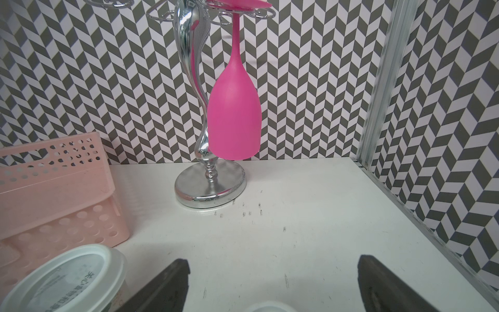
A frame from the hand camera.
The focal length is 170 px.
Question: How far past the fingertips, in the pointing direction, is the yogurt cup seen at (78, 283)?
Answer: About 2.5 centimetres along the axis.

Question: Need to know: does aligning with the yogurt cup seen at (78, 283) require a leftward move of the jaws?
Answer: yes

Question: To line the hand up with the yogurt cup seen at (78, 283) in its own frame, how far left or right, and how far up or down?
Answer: It's 15.6 centimetres to the left and 6.0 centimetres down.

